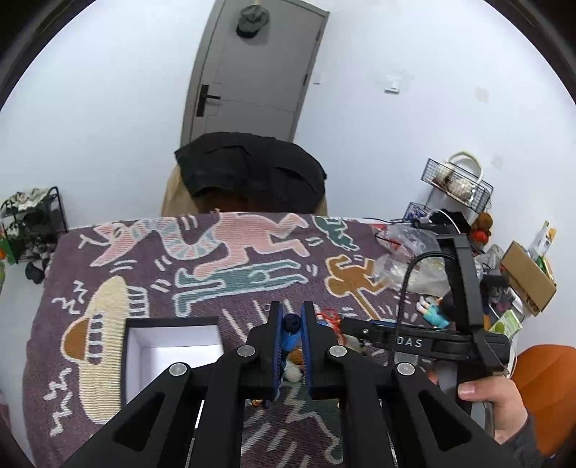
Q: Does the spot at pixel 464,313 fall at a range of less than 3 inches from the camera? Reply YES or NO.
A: NO
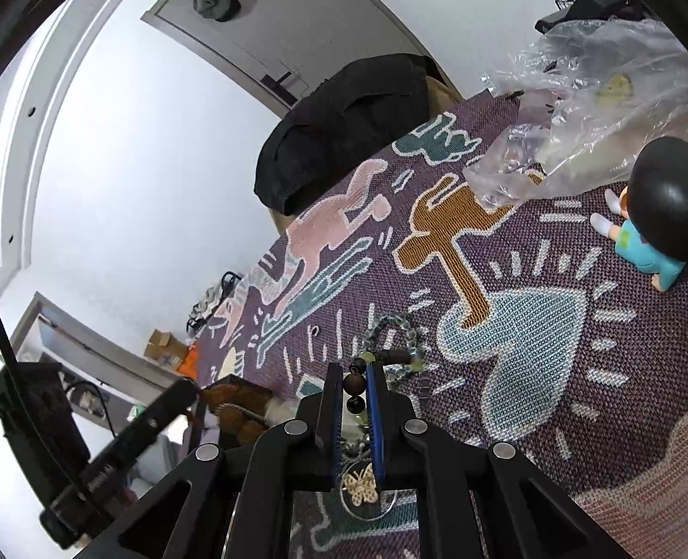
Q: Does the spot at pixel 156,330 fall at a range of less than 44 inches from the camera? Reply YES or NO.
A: NO
